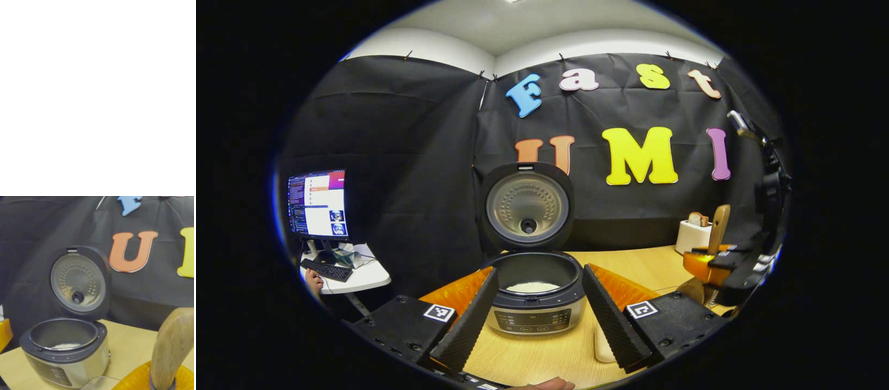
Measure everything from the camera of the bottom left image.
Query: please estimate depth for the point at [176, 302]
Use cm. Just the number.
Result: 62.9
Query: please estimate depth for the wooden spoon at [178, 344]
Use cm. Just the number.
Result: 7.0
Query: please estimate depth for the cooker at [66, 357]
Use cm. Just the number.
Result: 26.6
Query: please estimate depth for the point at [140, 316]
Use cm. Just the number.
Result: 79.9
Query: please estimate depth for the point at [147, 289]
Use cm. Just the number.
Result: 75.5
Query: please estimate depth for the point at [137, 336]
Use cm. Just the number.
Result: 67.1
